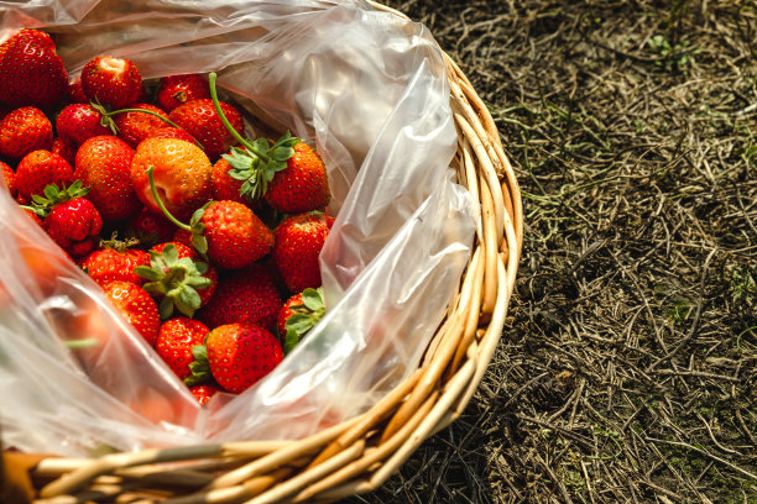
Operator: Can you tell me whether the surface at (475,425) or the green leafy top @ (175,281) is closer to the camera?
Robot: The green leafy top @ (175,281).
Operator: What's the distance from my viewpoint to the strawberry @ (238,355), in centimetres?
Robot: Around 37.4 centimetres.
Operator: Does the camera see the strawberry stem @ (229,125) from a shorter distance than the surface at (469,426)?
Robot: Yes.
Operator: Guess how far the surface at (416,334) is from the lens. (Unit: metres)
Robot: Around 0.368 metres.
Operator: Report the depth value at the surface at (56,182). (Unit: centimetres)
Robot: Around 41.9 centimetres.
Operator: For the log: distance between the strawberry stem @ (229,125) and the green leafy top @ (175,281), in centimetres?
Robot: Around 6.6 centimetres.
